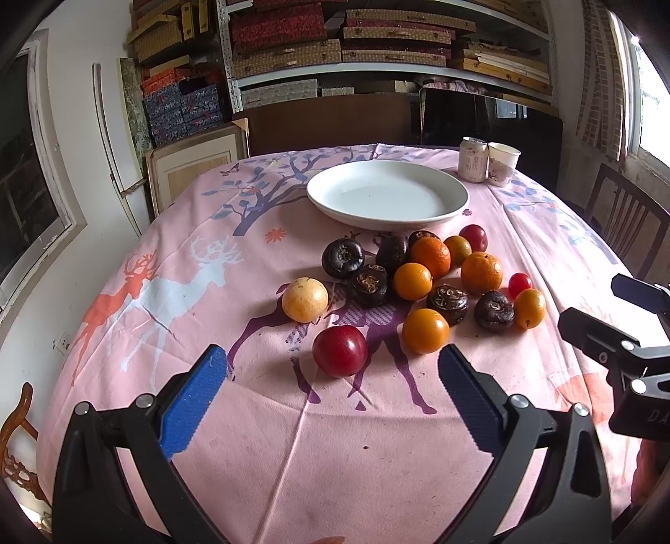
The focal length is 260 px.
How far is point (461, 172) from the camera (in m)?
0.472
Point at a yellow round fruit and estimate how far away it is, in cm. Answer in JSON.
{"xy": [529, 303], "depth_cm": 18.7}
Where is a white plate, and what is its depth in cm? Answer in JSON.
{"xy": [373, 195], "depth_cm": 41.3}
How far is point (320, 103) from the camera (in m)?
1.059
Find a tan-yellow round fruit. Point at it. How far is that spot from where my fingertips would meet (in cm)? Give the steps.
Where the fingertips would meet: pixel (331, 342), depth ≈ 13.1 cm
Tan-yellow round fruit: pixel (305, 297), depth ≈ 22.3 cm
Forward = object depth - fingertip depth = 22.3 - 13.1 = 9.2 cm
Right of the fingertips ≈ -2.2 cm
Down from the fingertips ≈ -1.6 cm
Total distance = √(forward² + right² + down²) = √(9.2² + (-2.2)² + (-1.6)²) = 9.6 cm
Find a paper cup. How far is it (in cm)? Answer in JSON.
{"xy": [503, 157], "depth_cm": 39.3}
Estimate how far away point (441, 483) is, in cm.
11.4
